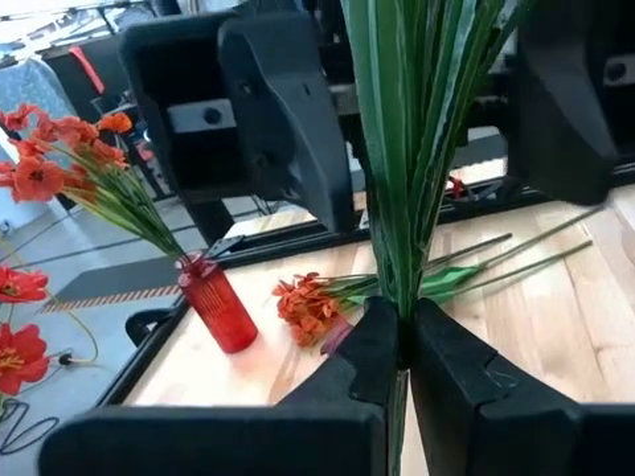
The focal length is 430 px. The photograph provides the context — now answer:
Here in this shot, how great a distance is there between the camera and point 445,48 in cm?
8.6

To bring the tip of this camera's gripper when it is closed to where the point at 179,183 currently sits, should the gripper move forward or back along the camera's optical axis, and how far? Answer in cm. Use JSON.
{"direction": "forward", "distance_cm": 5.9}

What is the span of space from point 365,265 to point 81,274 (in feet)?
12.00

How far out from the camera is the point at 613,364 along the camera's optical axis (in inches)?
13.05

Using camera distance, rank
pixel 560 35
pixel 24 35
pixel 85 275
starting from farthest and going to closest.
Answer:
pixel 24 35 > pixel 85 275 > pixel 560 35

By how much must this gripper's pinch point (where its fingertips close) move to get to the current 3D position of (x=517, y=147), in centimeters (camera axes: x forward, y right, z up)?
(2.1, 4.1, 4.9)

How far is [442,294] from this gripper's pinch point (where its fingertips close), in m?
0.39

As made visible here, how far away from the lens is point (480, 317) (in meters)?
0.44

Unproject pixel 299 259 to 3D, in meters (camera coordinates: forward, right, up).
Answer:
(0.695, -0.027, -0.035)

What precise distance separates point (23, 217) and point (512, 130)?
6384mm

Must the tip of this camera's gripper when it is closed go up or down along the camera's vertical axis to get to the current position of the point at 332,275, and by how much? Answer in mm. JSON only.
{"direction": "down", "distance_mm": 34}

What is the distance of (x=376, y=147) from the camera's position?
0.09 meters

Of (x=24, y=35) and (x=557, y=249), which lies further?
(x=24, y=35)

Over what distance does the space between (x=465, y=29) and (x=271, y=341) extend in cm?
49.8

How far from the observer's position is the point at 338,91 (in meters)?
0.15

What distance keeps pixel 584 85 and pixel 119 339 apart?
9.148ft

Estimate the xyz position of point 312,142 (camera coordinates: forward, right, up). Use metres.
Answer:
(0.100, -0.001, 0.022)

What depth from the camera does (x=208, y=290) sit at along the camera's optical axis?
0.52 meters

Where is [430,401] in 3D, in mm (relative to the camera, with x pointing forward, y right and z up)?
(78, 21, -31)

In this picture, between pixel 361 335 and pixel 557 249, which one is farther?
pixel 557 249

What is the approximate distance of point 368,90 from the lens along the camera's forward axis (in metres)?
0.09

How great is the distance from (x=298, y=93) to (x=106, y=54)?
14.746ft

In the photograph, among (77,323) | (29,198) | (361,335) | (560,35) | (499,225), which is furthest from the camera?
(77,323)

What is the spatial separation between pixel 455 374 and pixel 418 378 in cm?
2.4

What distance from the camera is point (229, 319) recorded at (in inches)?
21.15

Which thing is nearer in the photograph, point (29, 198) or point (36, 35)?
point (29, 198)

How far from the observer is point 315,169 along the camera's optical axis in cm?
9.8
